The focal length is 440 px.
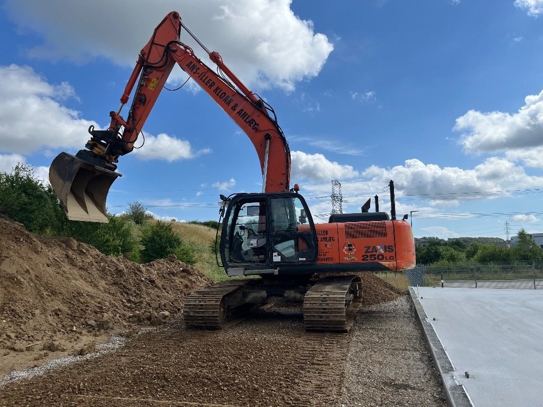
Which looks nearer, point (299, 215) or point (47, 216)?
point (299, 215)

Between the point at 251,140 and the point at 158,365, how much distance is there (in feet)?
17.6

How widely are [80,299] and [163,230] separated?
33.8ft

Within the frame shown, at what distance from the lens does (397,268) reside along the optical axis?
27.0 ft

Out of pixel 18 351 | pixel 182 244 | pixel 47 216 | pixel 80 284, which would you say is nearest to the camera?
pixel 18 351

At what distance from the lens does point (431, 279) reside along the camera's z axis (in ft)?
70.8

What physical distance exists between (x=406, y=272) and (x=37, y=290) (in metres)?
16.9

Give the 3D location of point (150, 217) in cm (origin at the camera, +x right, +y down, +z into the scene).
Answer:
(-992, 115, 3622)

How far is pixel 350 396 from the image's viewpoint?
4.28 metres

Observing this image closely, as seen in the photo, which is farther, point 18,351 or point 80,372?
point 18,351

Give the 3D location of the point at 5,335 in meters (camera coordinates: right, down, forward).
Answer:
(-3.91, 1.94, 6.51)

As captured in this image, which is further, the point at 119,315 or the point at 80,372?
the point at 119,315

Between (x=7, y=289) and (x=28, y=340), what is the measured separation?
1476 millimetres

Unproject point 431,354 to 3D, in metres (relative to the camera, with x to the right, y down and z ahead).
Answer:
(2.10, 1.98, 5.79)

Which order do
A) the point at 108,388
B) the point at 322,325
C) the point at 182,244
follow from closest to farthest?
1. the point at 108,388
2. the point at 322,325
3. the point at 182,244

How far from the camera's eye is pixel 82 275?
31.2 feet

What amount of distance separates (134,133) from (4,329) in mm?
4441

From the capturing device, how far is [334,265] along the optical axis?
8.28 metres

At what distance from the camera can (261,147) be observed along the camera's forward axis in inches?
363

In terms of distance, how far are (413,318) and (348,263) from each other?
6.89 feet

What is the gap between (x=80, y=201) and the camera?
8.77 meters

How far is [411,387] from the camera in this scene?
14.9ft

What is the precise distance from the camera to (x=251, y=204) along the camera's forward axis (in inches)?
334
